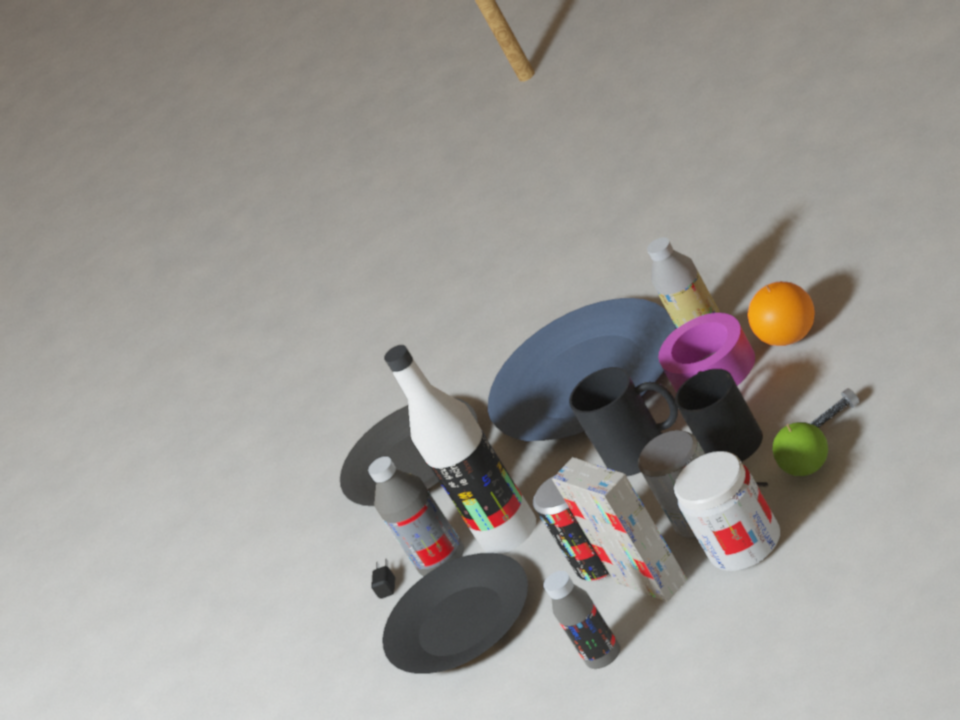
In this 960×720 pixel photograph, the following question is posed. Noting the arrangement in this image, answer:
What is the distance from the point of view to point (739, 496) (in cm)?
273.2

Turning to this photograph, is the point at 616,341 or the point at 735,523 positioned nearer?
the point at 735,523

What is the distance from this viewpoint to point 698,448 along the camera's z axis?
2819 mm

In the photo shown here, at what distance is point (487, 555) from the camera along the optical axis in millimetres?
2992

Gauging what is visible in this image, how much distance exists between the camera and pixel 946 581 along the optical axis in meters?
2.621

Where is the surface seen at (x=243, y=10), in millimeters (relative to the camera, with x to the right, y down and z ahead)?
(-444, -656, 4643)

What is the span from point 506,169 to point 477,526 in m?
0.880

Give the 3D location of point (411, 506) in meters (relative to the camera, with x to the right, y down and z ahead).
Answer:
(-0.083, 0.176, 2.980)

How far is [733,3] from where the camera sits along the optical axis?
378.8 cm

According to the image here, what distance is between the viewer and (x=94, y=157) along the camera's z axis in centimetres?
445.2

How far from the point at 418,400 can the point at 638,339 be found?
0.423 m

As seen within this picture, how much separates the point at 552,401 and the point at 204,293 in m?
0.865

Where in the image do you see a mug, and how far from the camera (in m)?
(718,414), 2.892 m

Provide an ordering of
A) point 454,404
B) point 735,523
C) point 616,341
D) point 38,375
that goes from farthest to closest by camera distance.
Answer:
point 38,375 > point 616,341 > point 454,404 > point 735,523

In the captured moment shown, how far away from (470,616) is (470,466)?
17.9 centimetres

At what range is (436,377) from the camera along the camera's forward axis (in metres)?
3.379

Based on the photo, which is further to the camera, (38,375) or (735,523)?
(38,375)

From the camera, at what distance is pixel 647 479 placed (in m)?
2.826
